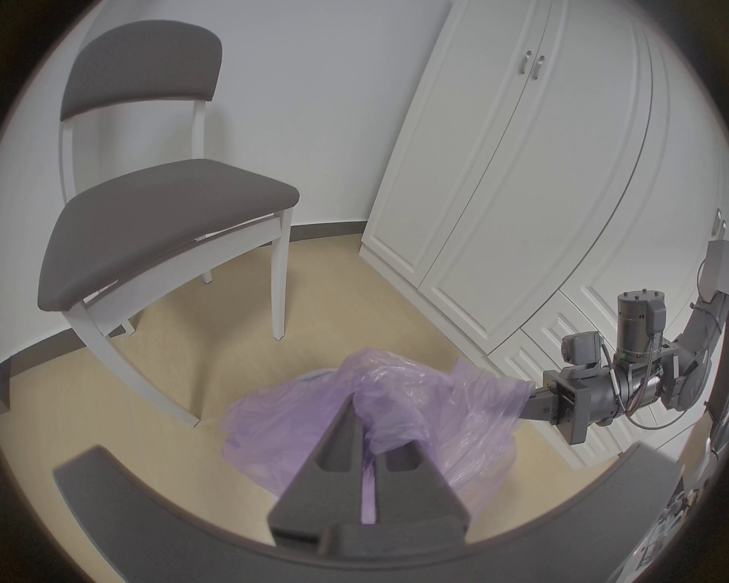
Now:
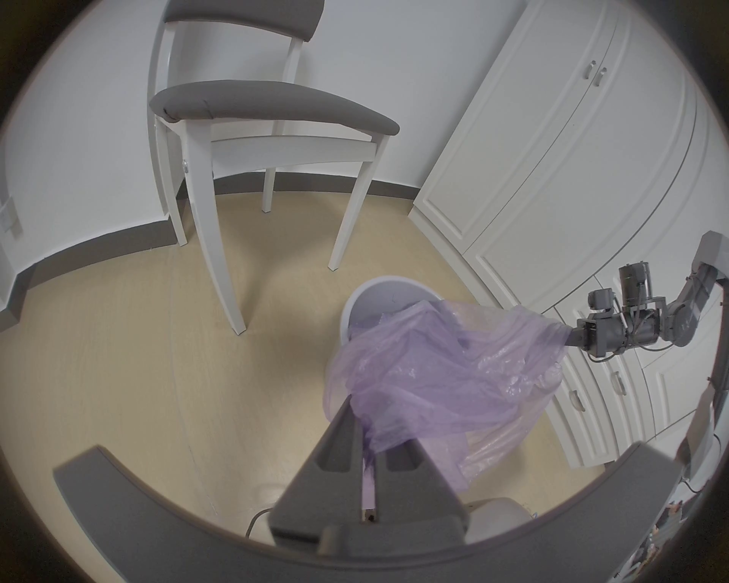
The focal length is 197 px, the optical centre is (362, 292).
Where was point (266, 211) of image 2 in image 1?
[207, 281]
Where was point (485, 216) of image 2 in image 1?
[434, 246]
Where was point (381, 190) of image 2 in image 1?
[328, 231]
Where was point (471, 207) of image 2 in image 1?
[417, 238]
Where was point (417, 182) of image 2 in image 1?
[363, 215]
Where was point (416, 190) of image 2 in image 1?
[363, 224]
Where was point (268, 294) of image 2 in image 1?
[215, 379]
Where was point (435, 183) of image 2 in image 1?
[379, 216]
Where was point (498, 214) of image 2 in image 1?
[446, 242]
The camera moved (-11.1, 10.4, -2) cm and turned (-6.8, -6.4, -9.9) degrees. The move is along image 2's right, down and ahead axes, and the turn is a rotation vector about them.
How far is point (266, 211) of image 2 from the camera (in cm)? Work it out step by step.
Match in image 1: (207, 281)
Lens distortion: too large to triangulate
Depth ≈ 68.2 cm
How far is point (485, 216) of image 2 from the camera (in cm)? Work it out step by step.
Match in image 1: (434, 246)
Lens distortion: too large to triangulate
Depth ≈ 69.5 cm
